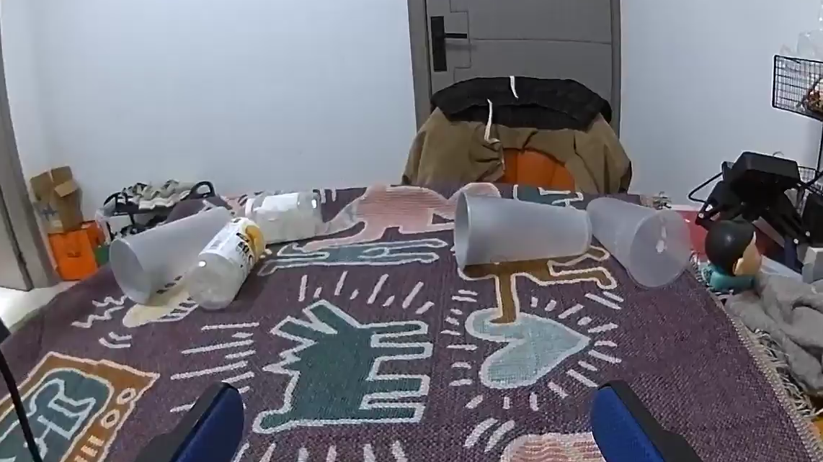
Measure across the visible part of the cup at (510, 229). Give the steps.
Physical size ≈ 15.9 cm
Endpoints: (455, 229), (589, 229)
Apparent size = 589 - 455 = 134 px
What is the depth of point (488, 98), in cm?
116.3
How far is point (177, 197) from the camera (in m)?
1.870
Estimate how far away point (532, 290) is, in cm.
45.4
